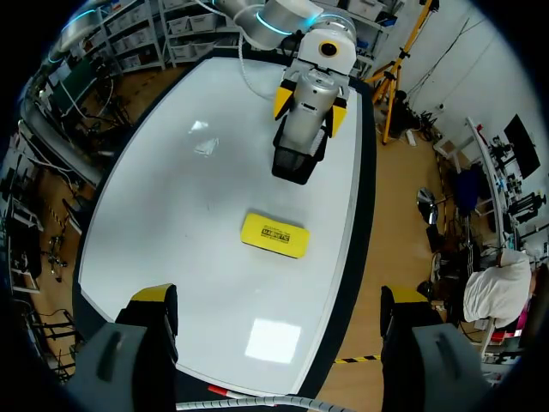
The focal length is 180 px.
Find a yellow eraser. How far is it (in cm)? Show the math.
Position in the image: (266, 233)
Edge pixels: (243, 226), (306, 246)
Size in the image = √((306 - 243)² + (246 - 226)²) = 66 px
Real size ≈ 10.8 cm
Depth = focal length × real size / size in the image = 180 × 10.8 / 66 = 29.5 cm
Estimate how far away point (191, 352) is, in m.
0.230
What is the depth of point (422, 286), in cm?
107.8
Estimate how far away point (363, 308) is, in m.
1.025
